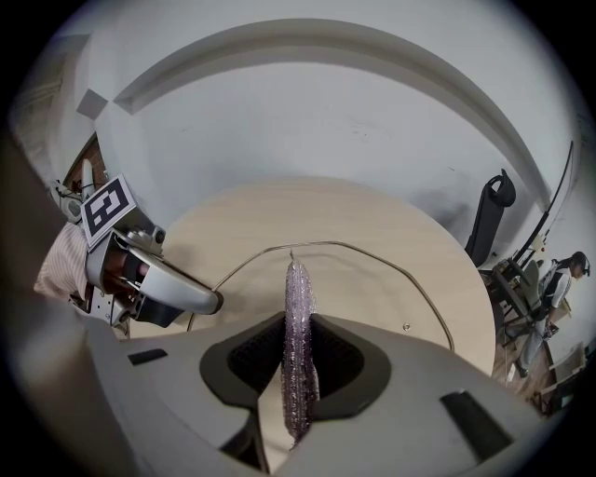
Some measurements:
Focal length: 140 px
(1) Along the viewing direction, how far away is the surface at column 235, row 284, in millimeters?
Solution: 226 millimeters, roughly.
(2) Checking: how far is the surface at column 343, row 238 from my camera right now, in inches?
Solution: Its depth is about 13.3 inches.
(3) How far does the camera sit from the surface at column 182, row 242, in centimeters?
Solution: Roughly 29.1 centimeters from the viewpoint.
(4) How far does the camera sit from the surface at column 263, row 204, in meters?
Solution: 0.444 meters, roughly.
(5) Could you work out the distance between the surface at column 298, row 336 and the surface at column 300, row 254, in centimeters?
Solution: Roughly 20.6 centimeters.
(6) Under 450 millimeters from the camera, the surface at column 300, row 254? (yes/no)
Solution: Yes
